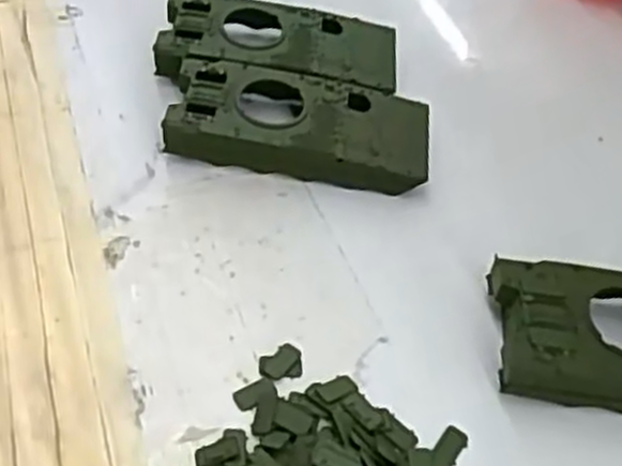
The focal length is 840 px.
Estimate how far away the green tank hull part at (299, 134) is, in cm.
34.9
